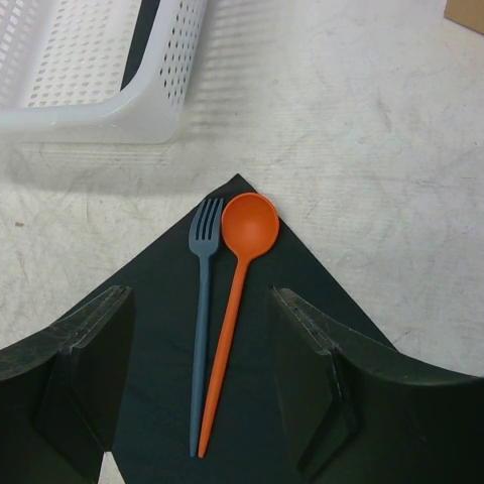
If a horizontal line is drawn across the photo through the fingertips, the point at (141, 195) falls above it.
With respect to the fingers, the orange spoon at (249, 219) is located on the right.
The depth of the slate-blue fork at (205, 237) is 28.1cm.
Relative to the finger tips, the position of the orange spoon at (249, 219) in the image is higher.
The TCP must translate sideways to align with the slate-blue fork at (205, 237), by 0.7cm to the right.
